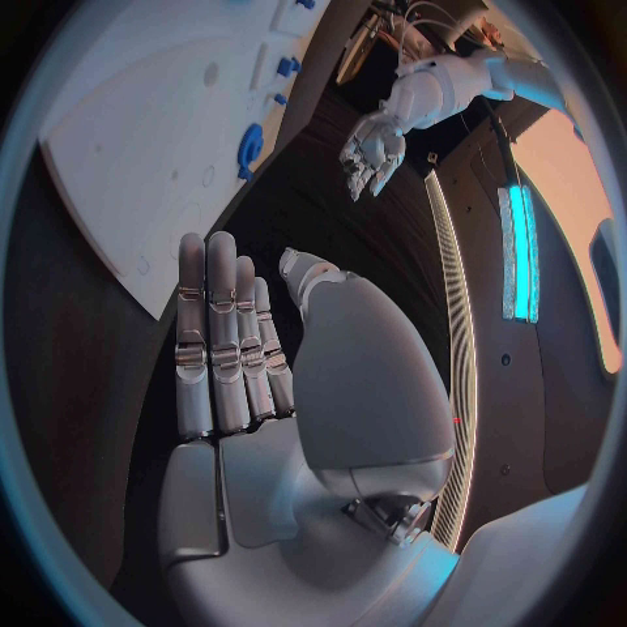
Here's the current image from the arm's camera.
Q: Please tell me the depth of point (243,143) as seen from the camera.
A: Somewhere near 20.1 centimeters.
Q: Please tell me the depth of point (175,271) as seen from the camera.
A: Somewhere near 20.0 centimeters.
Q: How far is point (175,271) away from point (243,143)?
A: Best guess: 17.6 centimeters.
